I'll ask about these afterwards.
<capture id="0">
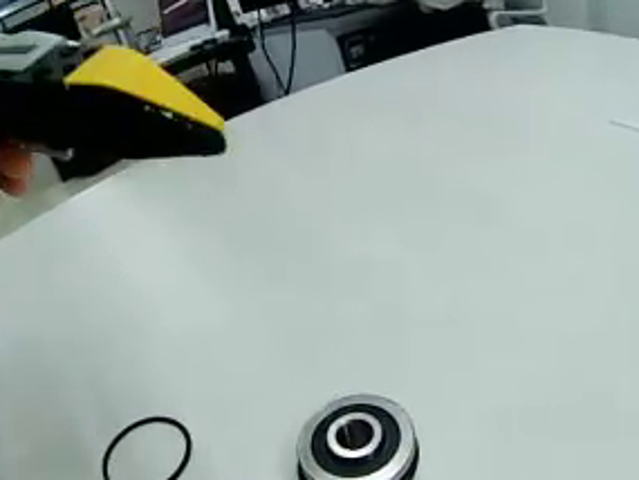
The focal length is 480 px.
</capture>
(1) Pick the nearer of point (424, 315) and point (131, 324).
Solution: Point (424, 315)
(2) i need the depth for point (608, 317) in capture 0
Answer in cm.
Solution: 19.7 centimetres
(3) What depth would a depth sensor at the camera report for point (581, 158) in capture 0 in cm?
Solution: 34.2 centimetres
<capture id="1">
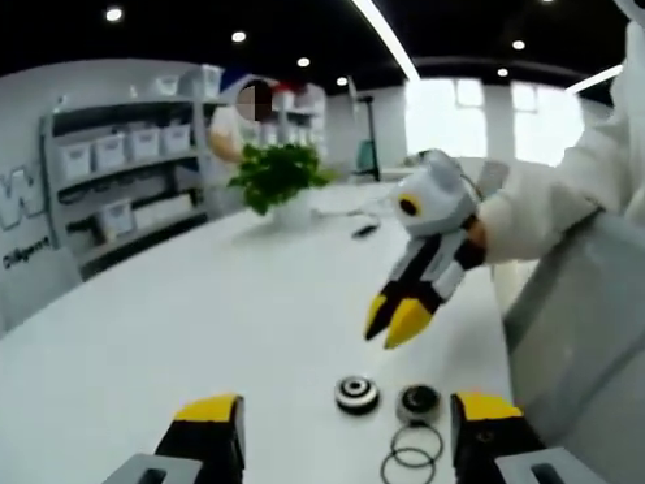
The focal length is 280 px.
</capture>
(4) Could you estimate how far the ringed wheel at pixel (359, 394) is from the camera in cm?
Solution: 22.5 centimetres
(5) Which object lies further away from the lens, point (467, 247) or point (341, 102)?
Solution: Point (341, 102)
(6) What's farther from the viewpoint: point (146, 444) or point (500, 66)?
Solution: Point (500, 66)
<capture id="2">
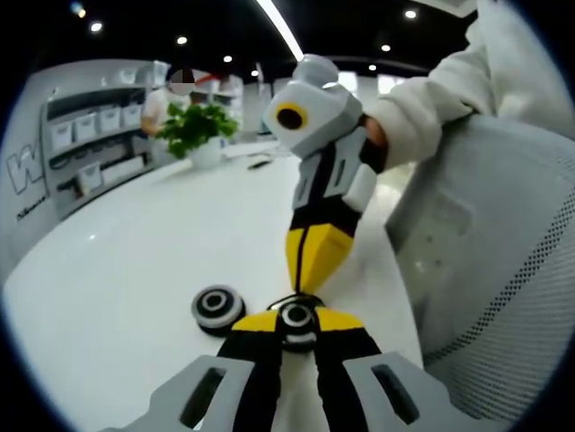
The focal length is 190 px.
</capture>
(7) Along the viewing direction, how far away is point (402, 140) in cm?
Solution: 17.1 centimetres
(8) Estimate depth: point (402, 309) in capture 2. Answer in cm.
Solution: 12.8 centimetres
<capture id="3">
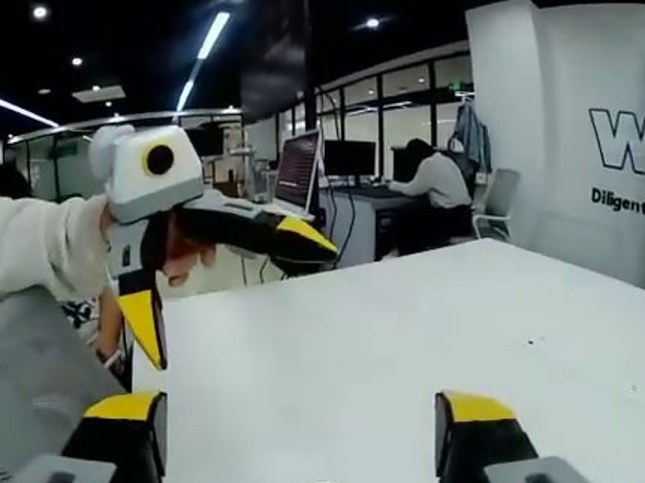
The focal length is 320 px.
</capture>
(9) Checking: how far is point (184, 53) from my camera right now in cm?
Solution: 338.4 centimetres
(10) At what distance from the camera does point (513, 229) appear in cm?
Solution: 213.1 centimetres
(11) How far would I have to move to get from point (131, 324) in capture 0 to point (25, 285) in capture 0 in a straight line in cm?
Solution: 16.7 centimetres
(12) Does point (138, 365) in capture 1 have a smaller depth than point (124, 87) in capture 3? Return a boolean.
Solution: True
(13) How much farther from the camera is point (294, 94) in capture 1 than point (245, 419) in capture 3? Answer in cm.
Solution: 354.3 centimetres
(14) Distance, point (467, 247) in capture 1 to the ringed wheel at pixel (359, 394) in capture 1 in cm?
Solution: 17.1 centimetres
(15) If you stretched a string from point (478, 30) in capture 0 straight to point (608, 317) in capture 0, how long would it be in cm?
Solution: 215.3 centimetres
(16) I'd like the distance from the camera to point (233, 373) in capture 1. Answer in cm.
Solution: 29.7 centimetres
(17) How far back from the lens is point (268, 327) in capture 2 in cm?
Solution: 8.3 centimetres
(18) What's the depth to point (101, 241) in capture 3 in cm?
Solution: 25.1 centimetres
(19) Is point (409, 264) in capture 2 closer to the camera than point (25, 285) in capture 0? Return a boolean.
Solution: True
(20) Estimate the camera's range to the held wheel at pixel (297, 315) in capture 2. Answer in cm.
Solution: 12.1 centimetres
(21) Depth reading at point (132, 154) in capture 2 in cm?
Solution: 198.8 centimetres
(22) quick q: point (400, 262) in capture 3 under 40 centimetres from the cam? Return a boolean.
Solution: False
